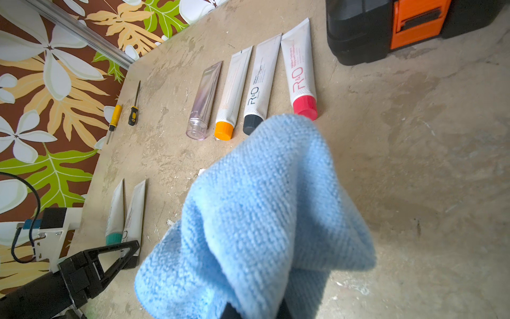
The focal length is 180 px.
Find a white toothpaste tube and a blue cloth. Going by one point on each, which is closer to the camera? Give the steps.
White toothpaste tube: pixel (296, 41), depth ≈ 26.1 cm
Blue cloth: pixel (271, 226), depth ≈ 6.5 cm
Compare the depths: 6.5 < 26.1
Closer: blue cloth
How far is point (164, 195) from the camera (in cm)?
36.0
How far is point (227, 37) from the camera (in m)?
0.388
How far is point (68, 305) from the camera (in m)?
0.261
